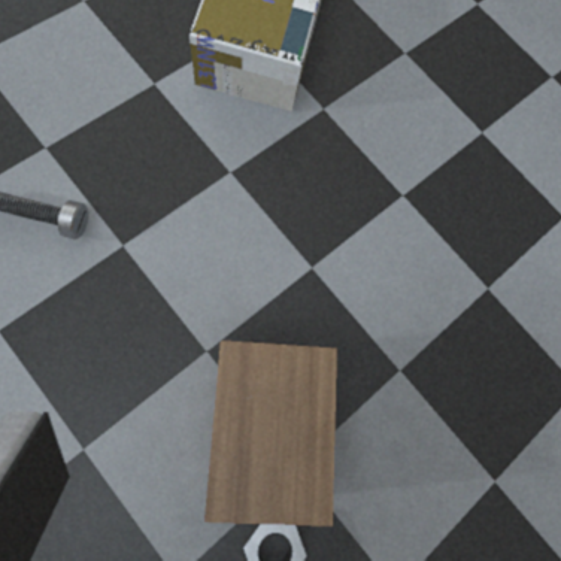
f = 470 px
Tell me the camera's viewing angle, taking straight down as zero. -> Approx. 16°
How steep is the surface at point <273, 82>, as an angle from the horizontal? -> Approx. 90°
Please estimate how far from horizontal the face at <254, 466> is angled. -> Approx. 0°
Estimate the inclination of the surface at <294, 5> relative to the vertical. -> Approx. 90°
